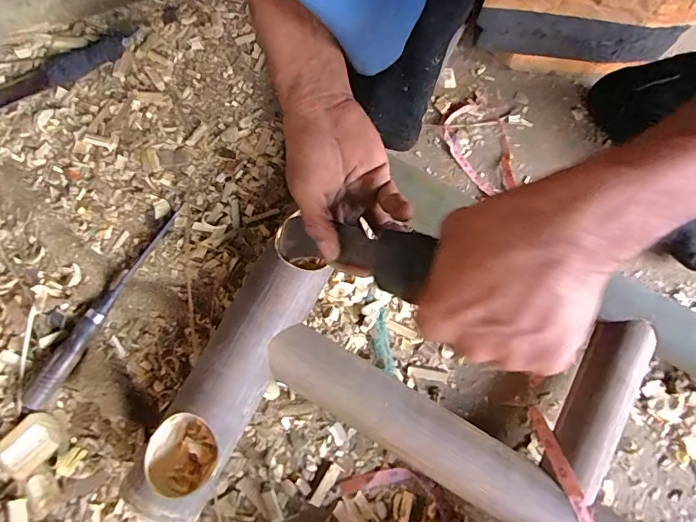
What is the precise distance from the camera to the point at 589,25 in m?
0.49

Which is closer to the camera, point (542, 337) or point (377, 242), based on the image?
point (542, 337)

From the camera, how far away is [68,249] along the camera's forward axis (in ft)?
1.48

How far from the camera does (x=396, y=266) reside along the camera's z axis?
0.31 meters

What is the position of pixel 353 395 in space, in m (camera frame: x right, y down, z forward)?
(0.003, 0.123, 0.403)

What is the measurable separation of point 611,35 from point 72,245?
2.153 feet

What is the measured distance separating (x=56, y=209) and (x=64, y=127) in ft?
0.36

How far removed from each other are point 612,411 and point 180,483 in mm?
413

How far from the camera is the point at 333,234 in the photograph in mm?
352

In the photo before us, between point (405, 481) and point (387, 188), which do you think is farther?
point (405, 481)

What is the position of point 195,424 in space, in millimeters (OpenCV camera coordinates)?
(-153, 162, 421)

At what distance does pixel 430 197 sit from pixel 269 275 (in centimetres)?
23.0

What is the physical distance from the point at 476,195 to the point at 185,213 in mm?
348

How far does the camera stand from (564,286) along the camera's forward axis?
231 mm

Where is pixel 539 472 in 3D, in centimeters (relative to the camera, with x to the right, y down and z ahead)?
(16.9, 18.8, 41.3)

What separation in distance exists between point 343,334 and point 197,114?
32.4 cm

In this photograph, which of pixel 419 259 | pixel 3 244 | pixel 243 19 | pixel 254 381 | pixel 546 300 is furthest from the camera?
pixel 243 19

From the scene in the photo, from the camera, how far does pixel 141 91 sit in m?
0.51

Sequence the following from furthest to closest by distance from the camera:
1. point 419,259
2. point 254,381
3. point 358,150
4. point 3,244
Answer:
1. point 3,244
2. point 254,381
3. point 358,150
4. point 419,259

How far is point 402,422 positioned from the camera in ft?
1.30

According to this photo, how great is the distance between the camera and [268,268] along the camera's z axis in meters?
0.42

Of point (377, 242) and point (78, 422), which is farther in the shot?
point (78, 422)

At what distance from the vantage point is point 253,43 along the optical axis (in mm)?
535
